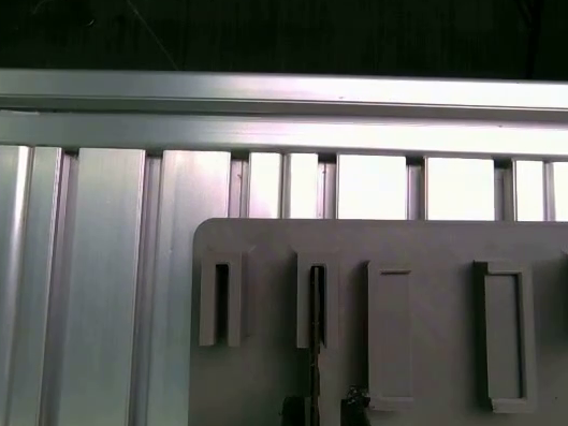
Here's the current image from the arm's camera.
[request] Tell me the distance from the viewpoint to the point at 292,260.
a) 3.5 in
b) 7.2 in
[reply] b
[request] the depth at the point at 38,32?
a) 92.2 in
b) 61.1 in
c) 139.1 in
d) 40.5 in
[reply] d
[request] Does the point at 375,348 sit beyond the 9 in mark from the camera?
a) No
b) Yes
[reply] a
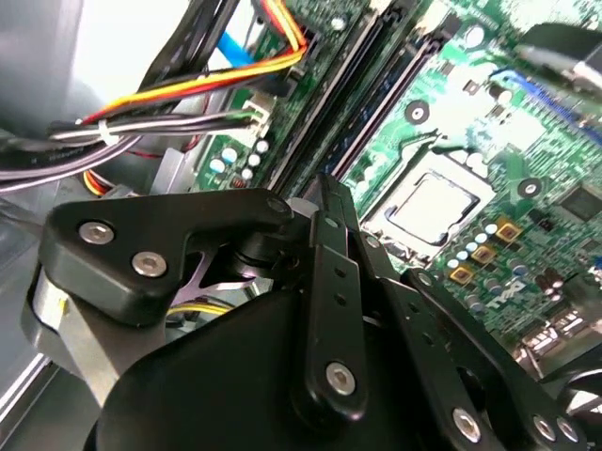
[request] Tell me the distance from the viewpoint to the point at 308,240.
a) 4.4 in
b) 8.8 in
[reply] a
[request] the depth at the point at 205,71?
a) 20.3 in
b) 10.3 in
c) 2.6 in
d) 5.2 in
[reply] d
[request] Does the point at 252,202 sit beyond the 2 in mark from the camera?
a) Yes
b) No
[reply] a
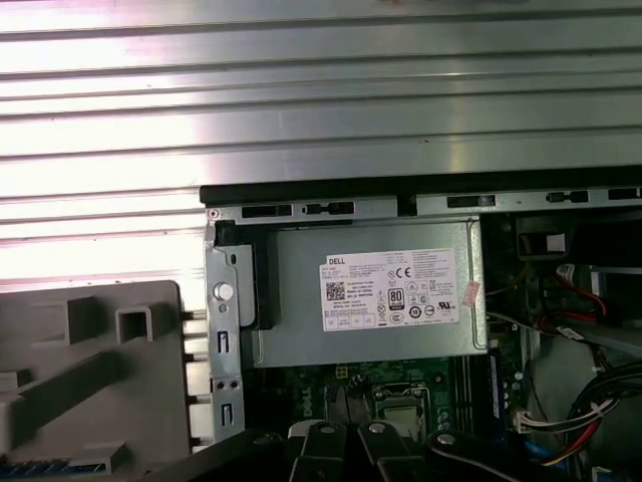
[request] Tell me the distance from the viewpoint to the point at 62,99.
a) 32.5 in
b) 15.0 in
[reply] b
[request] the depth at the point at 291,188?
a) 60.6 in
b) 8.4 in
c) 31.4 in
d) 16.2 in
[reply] b
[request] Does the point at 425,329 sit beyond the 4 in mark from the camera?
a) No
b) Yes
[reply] b
